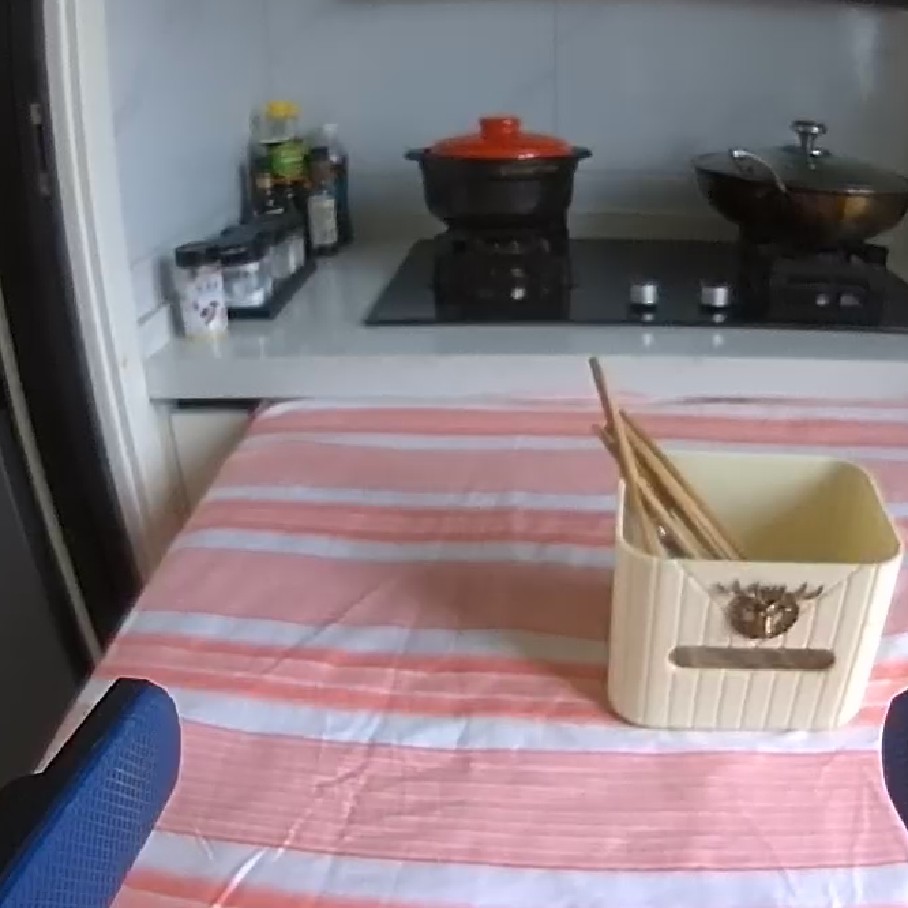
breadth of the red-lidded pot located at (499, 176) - 20.1 cm.
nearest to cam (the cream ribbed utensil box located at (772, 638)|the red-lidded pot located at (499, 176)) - The cream ribbed utensil box.
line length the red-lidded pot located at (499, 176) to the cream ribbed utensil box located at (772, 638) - 76.0 cm.
